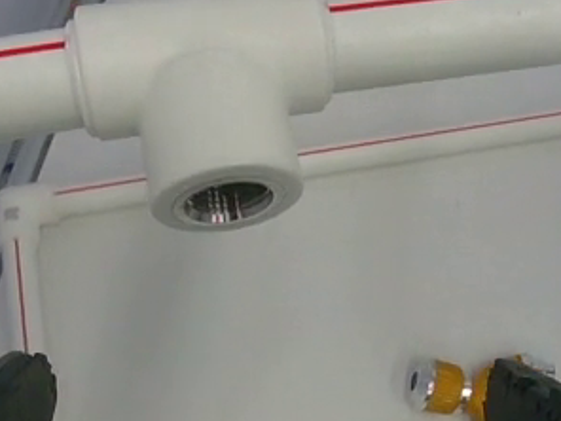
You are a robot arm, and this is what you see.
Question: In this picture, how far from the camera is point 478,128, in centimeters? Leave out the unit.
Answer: 64.9

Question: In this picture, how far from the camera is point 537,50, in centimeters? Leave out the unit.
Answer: 19.1

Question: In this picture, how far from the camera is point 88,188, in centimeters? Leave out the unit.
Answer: 59.9

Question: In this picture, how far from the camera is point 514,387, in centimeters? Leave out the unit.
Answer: 12.9

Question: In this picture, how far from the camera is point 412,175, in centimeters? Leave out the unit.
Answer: 62.6

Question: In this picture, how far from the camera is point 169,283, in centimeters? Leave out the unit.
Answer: 57.1

